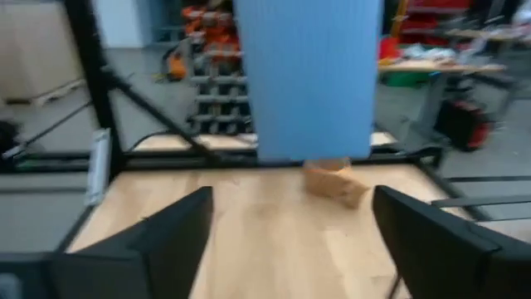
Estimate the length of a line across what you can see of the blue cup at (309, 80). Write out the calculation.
Actual size ~ 5.9 cm
Edge pixels: (247, 80), (376, 80)
Size in pixels = 376 - 247 = 129 px
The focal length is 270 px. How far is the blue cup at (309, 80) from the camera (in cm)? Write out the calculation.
Depth = focal length * actual size / size in pixels = 270 * 5.9 / 129 = 12.3 cm
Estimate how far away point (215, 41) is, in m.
2.142
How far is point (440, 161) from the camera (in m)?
0.690
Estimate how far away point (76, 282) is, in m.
0.041
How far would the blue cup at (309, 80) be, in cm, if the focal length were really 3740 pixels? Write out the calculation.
Depth = focal length * actual size / size in pixels = 3740 * 5.9 / 129 = 171.1 cm
